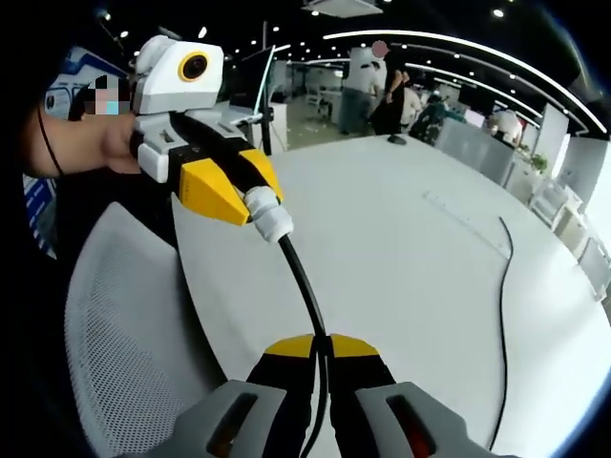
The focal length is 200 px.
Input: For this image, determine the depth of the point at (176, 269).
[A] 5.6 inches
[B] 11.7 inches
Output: B
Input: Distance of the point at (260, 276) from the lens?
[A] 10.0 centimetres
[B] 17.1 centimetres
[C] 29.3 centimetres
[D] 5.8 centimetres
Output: C
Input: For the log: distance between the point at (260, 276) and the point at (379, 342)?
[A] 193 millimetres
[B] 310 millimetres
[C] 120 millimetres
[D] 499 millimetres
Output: A
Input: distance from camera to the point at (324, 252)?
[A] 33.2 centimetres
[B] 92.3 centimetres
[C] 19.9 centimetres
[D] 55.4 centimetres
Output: A
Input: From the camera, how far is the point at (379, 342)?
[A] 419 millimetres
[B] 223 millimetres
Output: B
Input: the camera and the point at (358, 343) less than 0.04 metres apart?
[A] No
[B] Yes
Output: A
